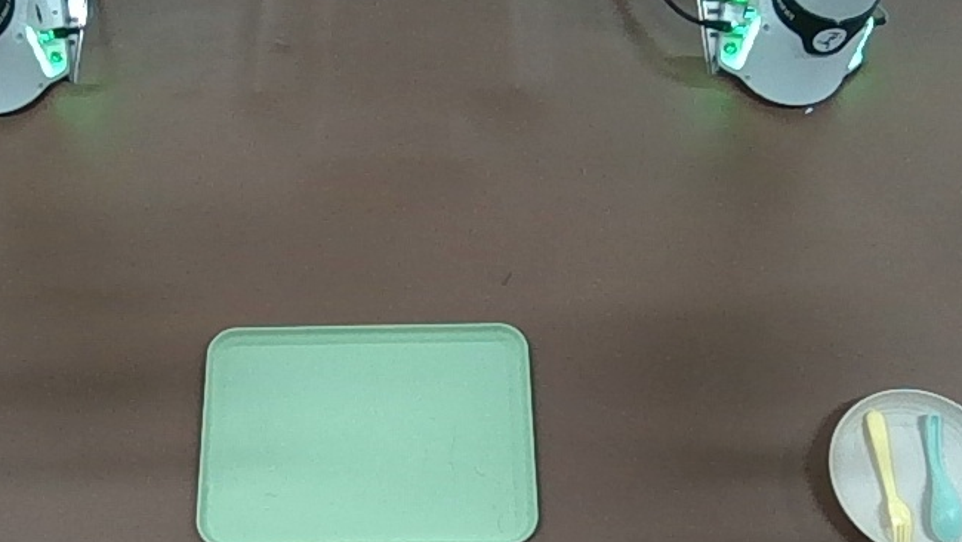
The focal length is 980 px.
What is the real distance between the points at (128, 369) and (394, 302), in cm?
33.2
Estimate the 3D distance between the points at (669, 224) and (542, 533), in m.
0.44
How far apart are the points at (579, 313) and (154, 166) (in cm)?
58.2
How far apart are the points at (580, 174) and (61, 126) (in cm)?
68.7
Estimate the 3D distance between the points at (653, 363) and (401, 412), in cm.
30.3
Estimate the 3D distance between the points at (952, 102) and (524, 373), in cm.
69.9
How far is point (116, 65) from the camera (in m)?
1.34
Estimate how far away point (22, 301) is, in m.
1.21
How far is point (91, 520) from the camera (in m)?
1.11
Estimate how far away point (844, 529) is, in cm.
107.8
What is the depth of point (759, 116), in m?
1.28
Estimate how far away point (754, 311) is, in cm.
118.1
